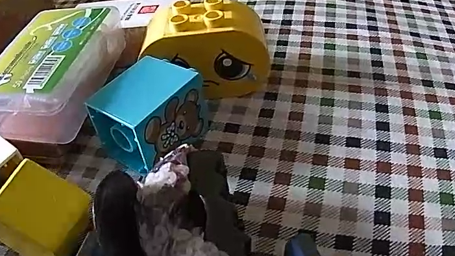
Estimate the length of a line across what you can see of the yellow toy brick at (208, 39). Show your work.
True size ≈ 6.1 cm
Edges: (160, 8), (267, 77)
Apparent size = sqrt((267 - 160)^2 + (77 - 8)^2) = 127 px
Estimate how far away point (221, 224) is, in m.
0.104
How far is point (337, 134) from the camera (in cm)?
16.5
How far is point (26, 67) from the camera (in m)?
0.161
